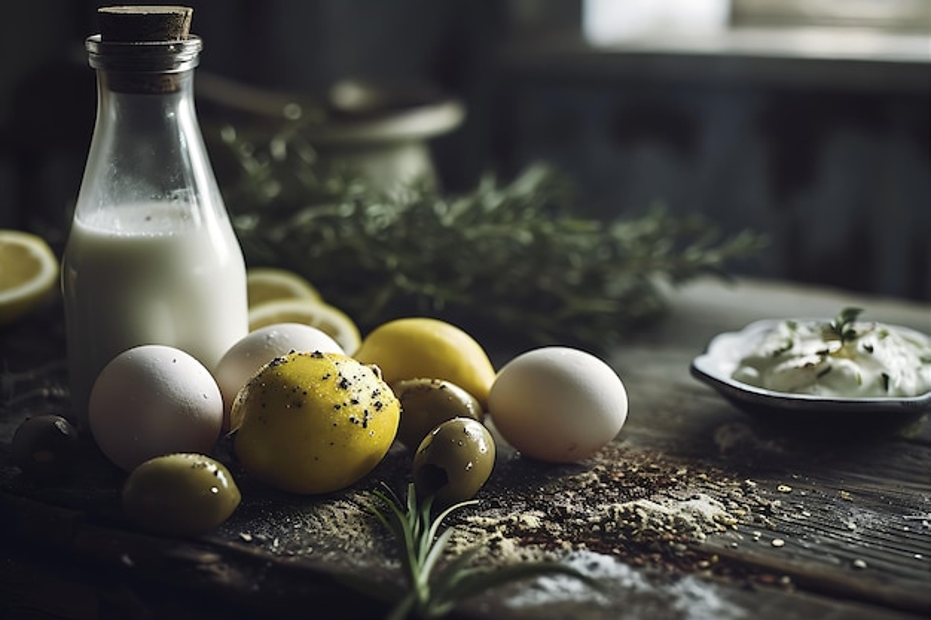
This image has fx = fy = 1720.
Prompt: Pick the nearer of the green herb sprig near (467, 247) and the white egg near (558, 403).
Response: the white egg

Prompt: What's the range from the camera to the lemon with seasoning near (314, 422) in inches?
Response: 25.6 inches

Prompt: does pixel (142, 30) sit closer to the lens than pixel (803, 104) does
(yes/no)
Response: yes

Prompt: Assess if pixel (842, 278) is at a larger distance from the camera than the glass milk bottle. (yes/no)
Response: yes

